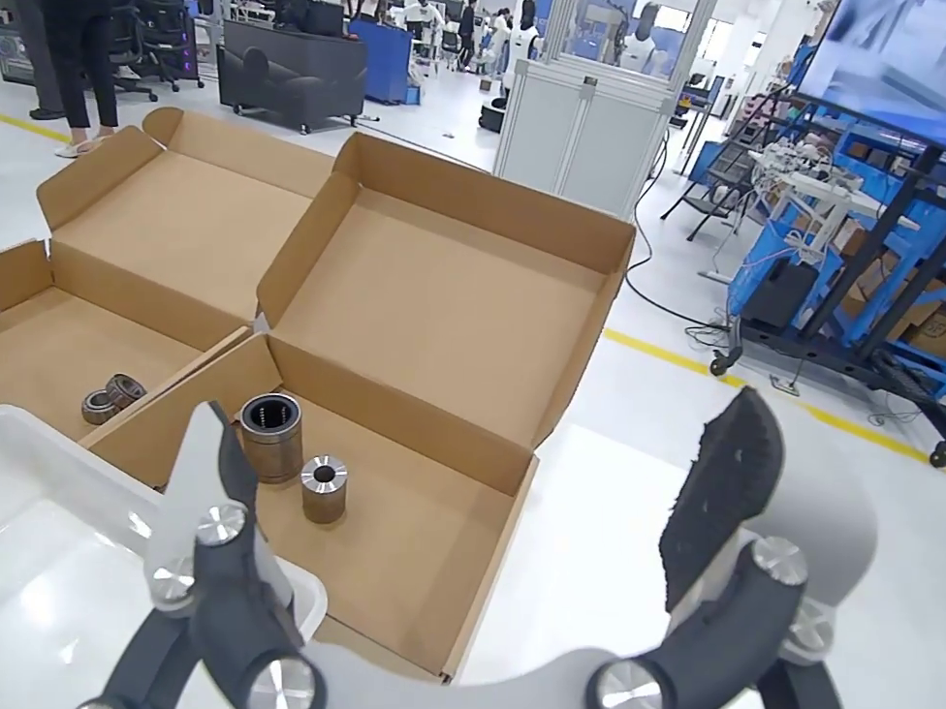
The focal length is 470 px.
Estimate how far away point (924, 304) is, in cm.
223.5
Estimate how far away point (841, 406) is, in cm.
215.1
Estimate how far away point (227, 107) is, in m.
3.691
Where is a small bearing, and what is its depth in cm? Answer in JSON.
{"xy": [115, 387], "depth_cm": 44.4}
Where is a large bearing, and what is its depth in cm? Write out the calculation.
Pixel: (270, 419)
Endpoints: (269, 394), (272, 482)
Size in pixels = √((272 − 269)² + (482 − 394)²) = 88 px
True size ≈ 8.1 cm
Distance from the camera = focal length × true size ÷ size in pixels = 470 × 8.1 ÷ 88 = 43.3 cm
